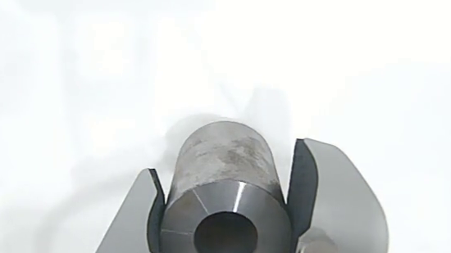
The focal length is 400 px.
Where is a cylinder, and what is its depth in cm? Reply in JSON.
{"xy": [225, 222], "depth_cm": 10.6}
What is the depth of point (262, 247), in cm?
10.4
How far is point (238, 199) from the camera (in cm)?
9.9
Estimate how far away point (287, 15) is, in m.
0.14
